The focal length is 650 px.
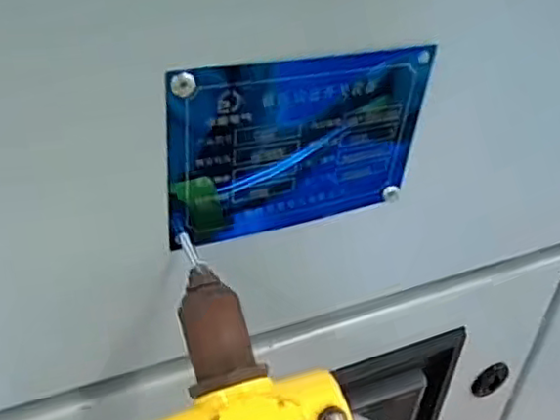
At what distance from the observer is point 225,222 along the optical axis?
0.24 m

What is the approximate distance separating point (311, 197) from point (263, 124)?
1.66 inches

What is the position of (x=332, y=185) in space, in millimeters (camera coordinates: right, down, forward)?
(20, -10, 251)

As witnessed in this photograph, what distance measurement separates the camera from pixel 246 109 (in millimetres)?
215

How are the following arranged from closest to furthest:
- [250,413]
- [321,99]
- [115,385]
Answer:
[250,413] < [321,99] < [115,385]

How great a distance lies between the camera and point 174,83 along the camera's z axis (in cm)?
20.0

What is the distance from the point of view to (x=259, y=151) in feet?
0.74

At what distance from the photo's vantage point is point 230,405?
0.20 meters

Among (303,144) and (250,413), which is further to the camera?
(303,144)

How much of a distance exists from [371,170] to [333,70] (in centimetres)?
5.1

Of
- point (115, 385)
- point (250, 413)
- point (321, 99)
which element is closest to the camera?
point (250, 413)

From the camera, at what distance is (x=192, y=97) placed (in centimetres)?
20.5

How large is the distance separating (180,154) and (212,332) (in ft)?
0.20

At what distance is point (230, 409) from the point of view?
0.20 meters

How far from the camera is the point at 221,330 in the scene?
0.699 ft

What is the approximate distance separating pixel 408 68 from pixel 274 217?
7.4 cm

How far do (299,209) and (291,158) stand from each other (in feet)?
0.08

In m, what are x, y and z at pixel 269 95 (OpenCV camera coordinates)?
(-0.004, -0.038, 0.216)

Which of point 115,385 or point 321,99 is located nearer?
point 321,99

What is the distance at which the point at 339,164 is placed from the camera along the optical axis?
247mm

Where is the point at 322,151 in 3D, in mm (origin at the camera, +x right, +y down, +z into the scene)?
(15, -21, 239)

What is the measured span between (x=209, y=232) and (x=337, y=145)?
2.25 inches

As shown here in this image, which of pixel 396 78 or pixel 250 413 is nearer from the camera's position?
pixel 250 413
